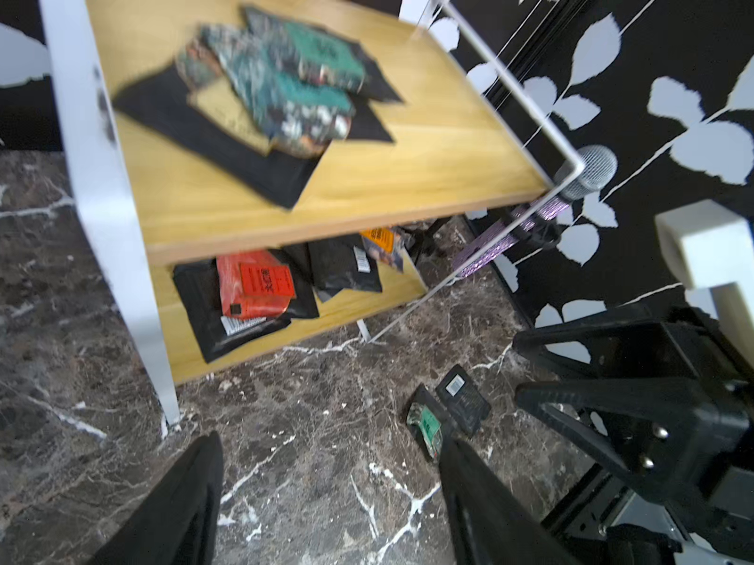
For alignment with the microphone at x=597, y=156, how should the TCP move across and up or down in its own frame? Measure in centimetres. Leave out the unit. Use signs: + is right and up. [28.0, 4.0]
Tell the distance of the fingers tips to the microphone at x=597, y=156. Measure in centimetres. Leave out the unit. 41.4
